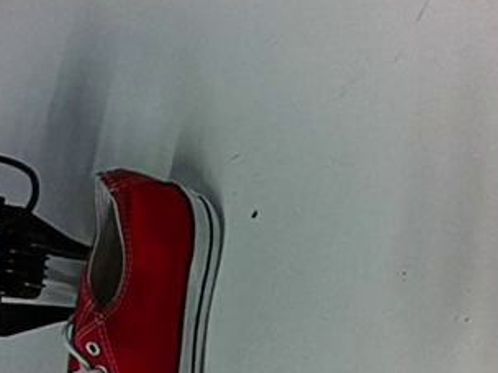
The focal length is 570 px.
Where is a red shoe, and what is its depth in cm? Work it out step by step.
Location: (135, 334)
Edges: (71, 351), (202, 369)
Span in pixels = √((202 − 71)² + (369 − 351)²) = 132 px
True span ≈ 8.1 cm
Distance from the camera = focal length × true span ÷ span in pixels = 570 × 8.1 ÷ 132 = 35.0 cm
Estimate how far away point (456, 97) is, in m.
0.281
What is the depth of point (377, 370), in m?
0.286
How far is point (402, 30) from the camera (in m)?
0.304
